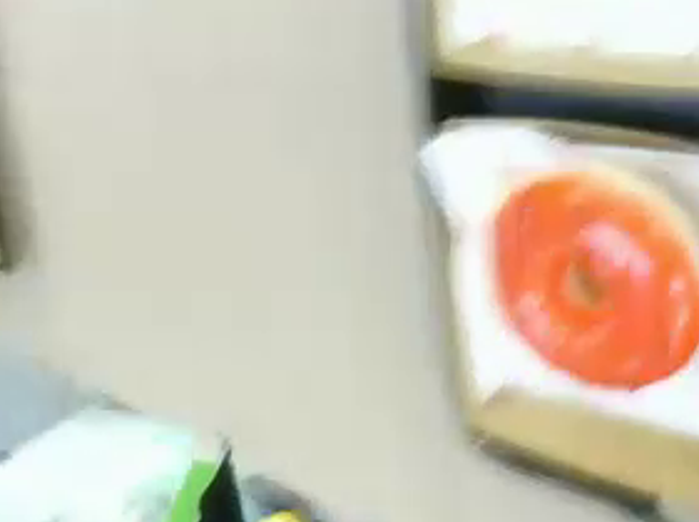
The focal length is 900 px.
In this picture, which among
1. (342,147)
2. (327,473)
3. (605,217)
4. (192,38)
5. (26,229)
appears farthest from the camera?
(26,229)

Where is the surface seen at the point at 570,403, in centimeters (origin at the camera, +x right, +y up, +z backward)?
(9.2, -6.1, -37.0)

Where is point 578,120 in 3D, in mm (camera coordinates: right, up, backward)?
(90, 56, -346)

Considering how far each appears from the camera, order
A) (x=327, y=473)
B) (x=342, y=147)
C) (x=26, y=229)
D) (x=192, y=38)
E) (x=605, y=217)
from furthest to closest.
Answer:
(x=26, y=229)
(x=327, y=473)
(x=192, y=38)
(x=342, y=147)
(x=605, y=217)

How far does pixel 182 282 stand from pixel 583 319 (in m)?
0.338

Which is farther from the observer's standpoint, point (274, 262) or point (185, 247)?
point (185, 247)

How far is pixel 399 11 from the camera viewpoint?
0.399 m

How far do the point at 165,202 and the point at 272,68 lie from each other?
0.155m

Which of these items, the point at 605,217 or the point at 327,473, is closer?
the point at 605,217

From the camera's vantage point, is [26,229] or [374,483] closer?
[374,483]

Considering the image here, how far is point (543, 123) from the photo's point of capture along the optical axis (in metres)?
0.330

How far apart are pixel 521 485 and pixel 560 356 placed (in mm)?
127

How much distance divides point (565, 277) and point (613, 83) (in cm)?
7.6

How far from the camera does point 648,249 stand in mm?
311

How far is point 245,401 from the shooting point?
0.607 m

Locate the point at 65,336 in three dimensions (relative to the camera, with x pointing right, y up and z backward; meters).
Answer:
(-0.254, -0.068, -0.779)

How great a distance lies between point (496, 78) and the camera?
1.143ft

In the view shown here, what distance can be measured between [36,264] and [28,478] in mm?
294

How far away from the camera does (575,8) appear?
0.307 meters

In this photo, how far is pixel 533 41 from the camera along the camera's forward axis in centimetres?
32.2

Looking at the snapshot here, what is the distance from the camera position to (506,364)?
1.268 feet

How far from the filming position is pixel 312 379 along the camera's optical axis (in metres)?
0.543
